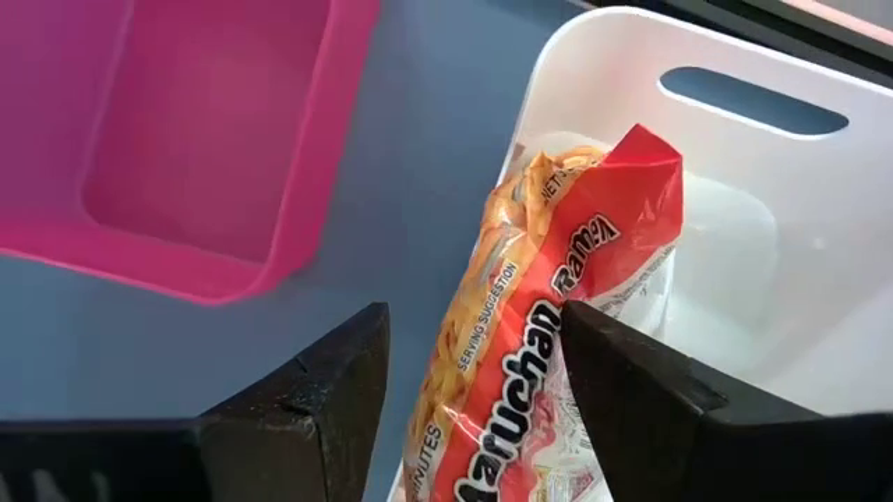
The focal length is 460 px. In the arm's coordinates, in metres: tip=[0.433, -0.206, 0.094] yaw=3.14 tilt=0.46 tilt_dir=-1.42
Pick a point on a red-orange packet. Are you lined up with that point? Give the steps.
Red-orange packet: pixel (553, 335)
Spot straight below the gripper: (488, 325)
Error right in the picture ~ 0.014 m
Error up in the picture ~ -0.001 m
Picture right, in the arm's axes = (cos(yaw), sin(yaw)) = (cos(3.14), sin(3.14)) = (-1.000, 0.002)
Picture up, in the arm's axes = (-sin(yaw), cos(yaw)) = (-0.002, -1.000)
Move = error right * picture right + error up * picture up = 0.014 * (-1.000, 0.002) + (-0.001) * (-0.002, -1.000) = (-0.014, 0.001) m
Target = tip + move = (0.433, -0.206) + (-0.014, 0.001) = (0.419, -0.205) m
Length of the move = sqrt((-0.014)**2 + 0.001**2) = 0.014 m
Lined up (within 0.02 m)? 0.014 < 0.02, so yes
